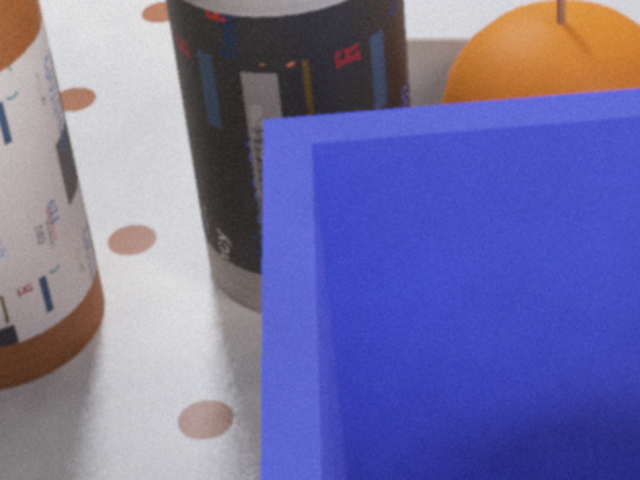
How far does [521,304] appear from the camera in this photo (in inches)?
13.95

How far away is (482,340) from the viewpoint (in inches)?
14.19

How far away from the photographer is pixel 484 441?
38.0 centimetres

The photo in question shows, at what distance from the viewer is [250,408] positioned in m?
0.443

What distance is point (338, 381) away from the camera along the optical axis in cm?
36.7

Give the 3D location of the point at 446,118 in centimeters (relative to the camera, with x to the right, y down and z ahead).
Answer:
(2.5, -2.4, 33.0)

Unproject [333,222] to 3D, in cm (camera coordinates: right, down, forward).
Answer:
(0.3, -0.3, 34.0)

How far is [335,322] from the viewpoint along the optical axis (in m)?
0.356

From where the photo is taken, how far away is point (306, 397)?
10.71 inches

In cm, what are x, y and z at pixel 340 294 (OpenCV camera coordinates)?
(0.4, 1.1, 35.2)

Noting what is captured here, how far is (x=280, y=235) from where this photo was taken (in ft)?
1.003

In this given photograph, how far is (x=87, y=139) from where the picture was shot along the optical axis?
21.53 inches
